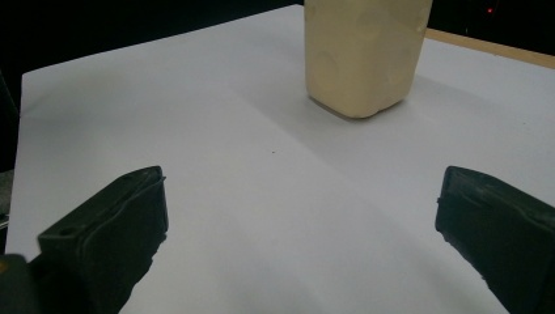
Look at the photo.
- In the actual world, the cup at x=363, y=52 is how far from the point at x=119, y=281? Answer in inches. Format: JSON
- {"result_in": 8.2}
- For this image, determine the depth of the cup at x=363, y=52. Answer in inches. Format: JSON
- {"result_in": 8.4}
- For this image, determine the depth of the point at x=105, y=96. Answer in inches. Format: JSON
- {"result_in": 13.1}
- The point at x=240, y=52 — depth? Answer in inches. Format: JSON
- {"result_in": 16.0}
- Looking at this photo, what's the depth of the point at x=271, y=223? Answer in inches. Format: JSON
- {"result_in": 7.1}
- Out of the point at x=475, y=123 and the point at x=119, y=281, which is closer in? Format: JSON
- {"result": "point at x=119, y=281"}
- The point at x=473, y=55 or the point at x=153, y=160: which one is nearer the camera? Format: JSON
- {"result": "point at x=153, y=160"}
